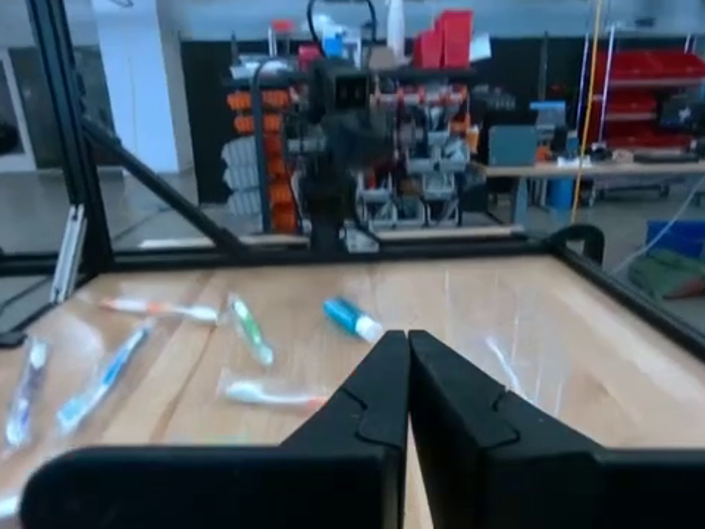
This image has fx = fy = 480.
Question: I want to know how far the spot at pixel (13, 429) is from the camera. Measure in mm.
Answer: Maybe 383 mm.

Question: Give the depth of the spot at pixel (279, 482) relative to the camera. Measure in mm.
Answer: I'd say 34 mm.

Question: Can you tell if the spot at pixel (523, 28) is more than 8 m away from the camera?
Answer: no

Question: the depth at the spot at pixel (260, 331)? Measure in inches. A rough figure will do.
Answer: The depth is 21 in.

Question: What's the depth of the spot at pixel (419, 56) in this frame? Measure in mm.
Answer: About 2237 mm from the camera.

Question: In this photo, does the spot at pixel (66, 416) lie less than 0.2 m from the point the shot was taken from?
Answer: no

